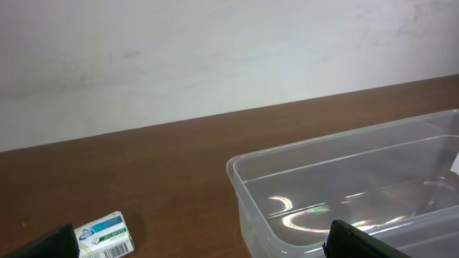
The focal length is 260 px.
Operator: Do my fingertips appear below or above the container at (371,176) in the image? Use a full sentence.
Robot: In the image, the fingertips are below the container at (371,176).
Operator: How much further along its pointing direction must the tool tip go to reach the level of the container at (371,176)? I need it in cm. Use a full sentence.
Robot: The remaining forward travel before the fingers are even with the container is 21.3 centimetres.
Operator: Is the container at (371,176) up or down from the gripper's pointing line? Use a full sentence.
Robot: For pointing at the container at (371,176), the required vertical shift in the gripper frame is down.
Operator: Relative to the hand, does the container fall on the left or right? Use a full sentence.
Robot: For alignment with the container, the direction of travel is right.
